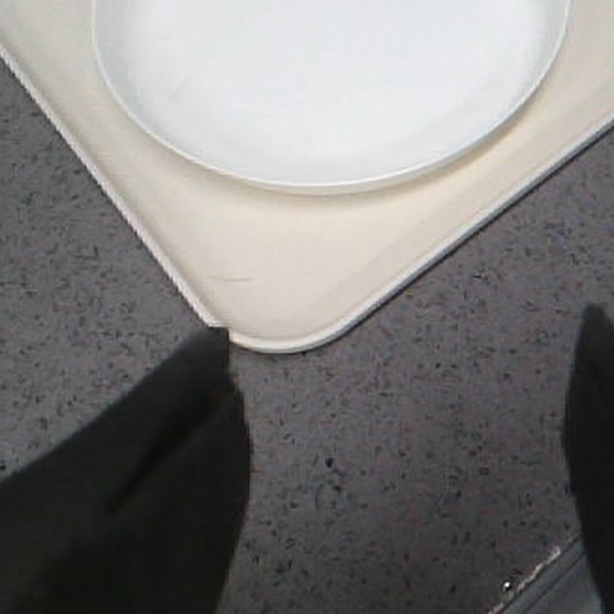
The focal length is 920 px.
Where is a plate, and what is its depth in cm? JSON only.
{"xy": [331, 8], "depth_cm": 37.3}
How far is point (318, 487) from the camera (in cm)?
27.5
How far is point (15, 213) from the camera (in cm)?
33.1
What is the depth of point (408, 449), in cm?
27.9
